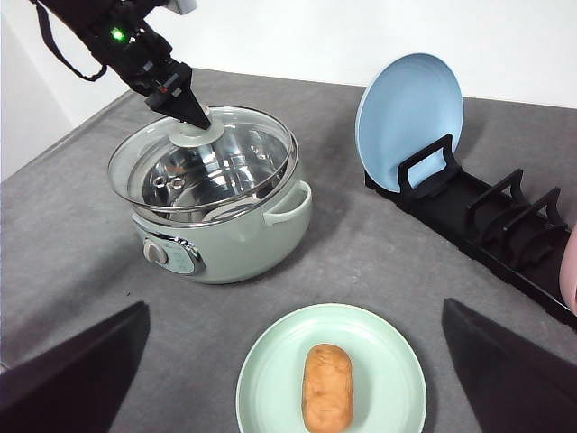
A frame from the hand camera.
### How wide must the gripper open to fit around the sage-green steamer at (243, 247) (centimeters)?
22.0 centimeters

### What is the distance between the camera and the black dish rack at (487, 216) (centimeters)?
57.0 centimeters

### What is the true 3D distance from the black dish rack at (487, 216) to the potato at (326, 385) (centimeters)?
33.2 centimeters

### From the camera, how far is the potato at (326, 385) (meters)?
0.406 meters

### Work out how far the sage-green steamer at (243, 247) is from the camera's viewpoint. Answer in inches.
20.1 inches

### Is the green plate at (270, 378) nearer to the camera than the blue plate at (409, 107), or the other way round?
The green plate

